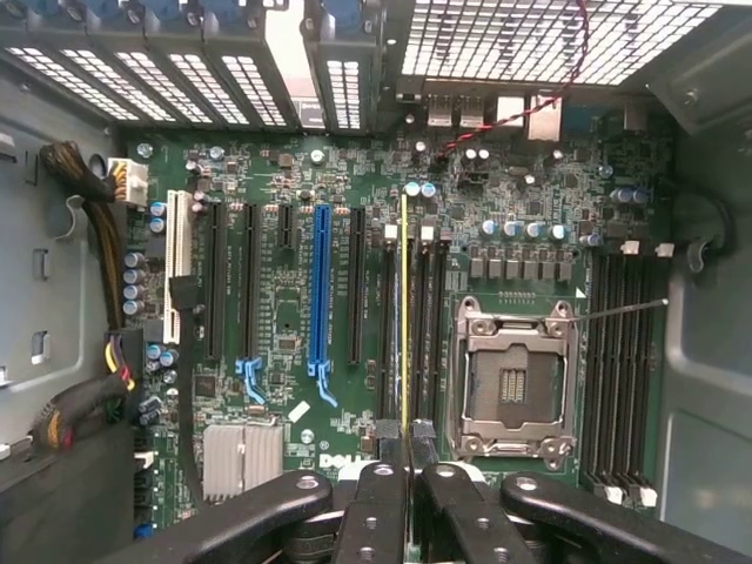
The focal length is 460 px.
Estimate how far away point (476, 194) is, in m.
0.27
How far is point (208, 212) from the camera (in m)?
0.26
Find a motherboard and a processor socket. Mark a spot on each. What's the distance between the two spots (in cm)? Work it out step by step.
Motherboard: pixel (369, 270), depth ≈ 27.2 cm
Processor socket: pixel (512, 369), depth ≈ 27.3 cm
Offset in the image plane ≈ 10.3 cm
Depth offset = 27.3 - 27.2 = 0.1 cm
Distance = √(offset in the image plane² + depth offset²) = √(10.3² + 0.1²) = 10.3 cm
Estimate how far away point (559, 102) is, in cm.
24.3
